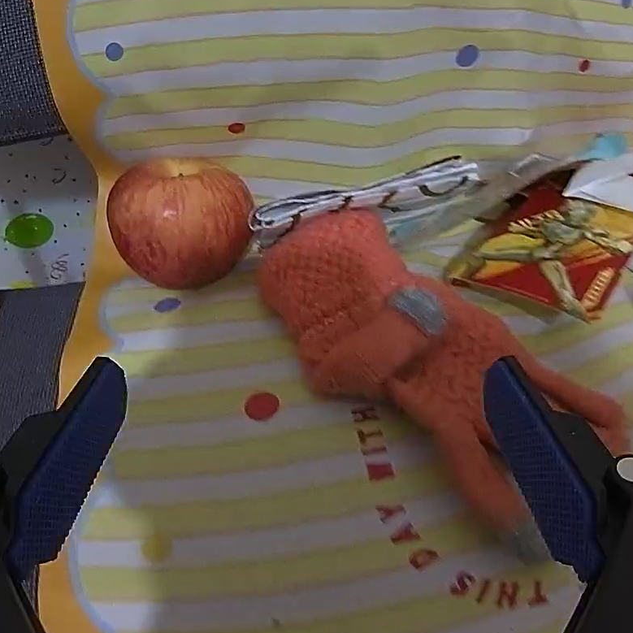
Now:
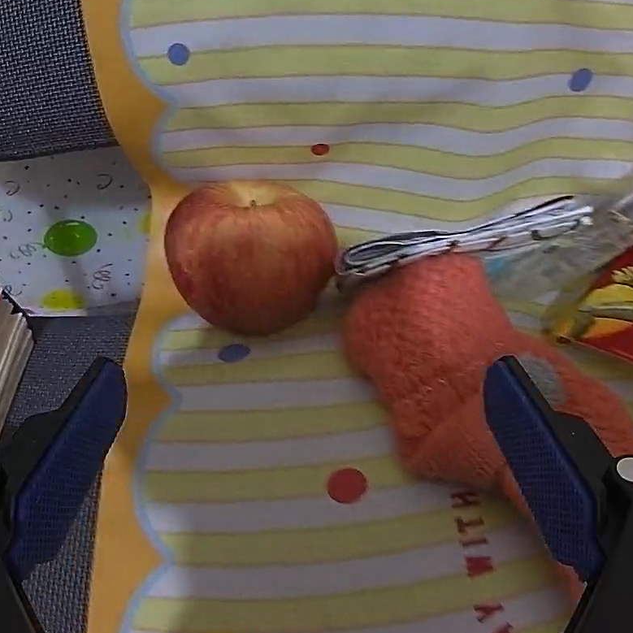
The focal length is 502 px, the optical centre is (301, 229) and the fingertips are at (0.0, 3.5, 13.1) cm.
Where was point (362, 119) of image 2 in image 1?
[270, 99]
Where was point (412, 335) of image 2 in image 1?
[315, 276]
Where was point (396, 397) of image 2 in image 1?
[302, 329]
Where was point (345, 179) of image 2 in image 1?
[259, 154]
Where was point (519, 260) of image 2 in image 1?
[413, 214]
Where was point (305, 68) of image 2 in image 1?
[218, 58]
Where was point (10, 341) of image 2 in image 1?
out of view
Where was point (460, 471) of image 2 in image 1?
[355, 384]
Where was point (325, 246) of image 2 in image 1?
[242, 209]
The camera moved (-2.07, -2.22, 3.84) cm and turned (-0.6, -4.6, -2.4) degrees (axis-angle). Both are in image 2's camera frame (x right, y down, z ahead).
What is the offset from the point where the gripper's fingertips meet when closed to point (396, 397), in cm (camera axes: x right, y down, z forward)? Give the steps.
Match in image 1: (302, 329)
Lens distortion: too large to triangulate
Estimated depth ≈ 18.6 cm
Right of the camera ≈ 3.7 cm
Down from the camera ≈ 6.6 cm
From the fingertips = (right, down, depth) - fingertips = (3.7, 6.6, 18.6) - (0.0, 3.5, 13.1) = (3.7, 3.1, 5.5) cm
Between the fingers? no
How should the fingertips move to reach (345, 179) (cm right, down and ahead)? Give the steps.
Match in image 1: (259, 154)
Lens distortion: small
With the camera's turn undone = (259, 154) rotated by (0.6, 4.6, 2.4) degrees = (303, 148)
Parallax in x = 303 - 345 = -42 px
Pixels from centre = 303 - 301 = 2 px
Depth = (focal length × move right - pixels from centre × move ahead) / parallax = (502 × (-2.07) - 2 × 3.84) / (-42) = (-1039.14 - 7.68) / (-42) = -1046.82 / (-42) = 24.9 cm
Right of the camera = (x - centre x) × depth / focal length = (345 - 301) × 24.9 / 502 = 2.2 cm
Down from the camera = (y - centre y) × depth / focal length = (179 - 229) × 24.9 / 502 = -2.5 cm
From the fingertips = (right, down, depth) - fingertips = (2.2, -2.5, 24.9) - (0.0, 3.5, 13.1) = (2.2, -6.0, 11.8) cm
Between the fingers? no
